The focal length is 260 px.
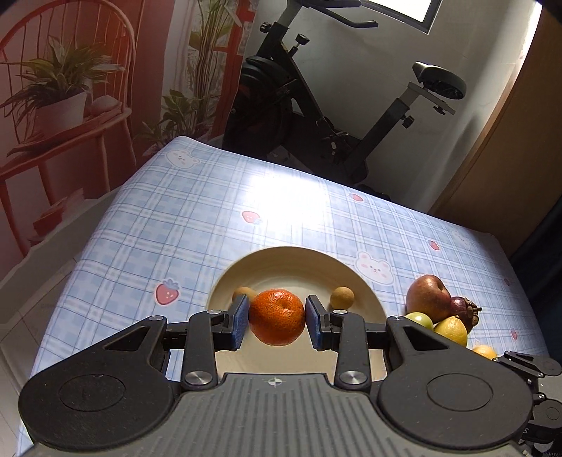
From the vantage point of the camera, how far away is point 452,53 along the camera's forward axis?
750mm

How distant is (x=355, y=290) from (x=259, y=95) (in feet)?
3.261

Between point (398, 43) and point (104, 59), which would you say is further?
point (398, 43)

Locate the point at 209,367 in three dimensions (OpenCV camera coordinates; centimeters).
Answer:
(-1.9, 3.6, 6.6)

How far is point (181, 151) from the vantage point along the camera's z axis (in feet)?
1.404

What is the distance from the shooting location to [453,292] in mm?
369

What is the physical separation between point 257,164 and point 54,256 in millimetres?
662

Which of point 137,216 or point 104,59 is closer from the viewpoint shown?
point 137,216

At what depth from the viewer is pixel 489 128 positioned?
460 mm

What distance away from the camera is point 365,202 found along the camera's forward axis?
472mm

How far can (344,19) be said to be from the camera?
82.1 centimetres

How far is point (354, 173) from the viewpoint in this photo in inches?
41.48

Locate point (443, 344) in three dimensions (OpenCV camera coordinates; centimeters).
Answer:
(5.3, 3.3, 6.7)

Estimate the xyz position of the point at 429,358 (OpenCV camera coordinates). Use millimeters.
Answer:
(44, 34, 60)

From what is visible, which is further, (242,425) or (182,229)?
(182,229)

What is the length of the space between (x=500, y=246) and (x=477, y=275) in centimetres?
27.0

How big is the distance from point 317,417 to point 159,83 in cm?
83.9

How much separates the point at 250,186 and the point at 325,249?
15.2 centimetres

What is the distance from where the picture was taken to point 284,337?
13.4 centimetres

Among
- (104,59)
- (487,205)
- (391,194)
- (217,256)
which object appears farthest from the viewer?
(391,194)

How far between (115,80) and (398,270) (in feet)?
2.475

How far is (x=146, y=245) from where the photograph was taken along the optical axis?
281mm

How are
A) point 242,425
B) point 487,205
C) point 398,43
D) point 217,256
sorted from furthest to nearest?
point 398,43 > point 487,205 > point 217,256 > point 242,425
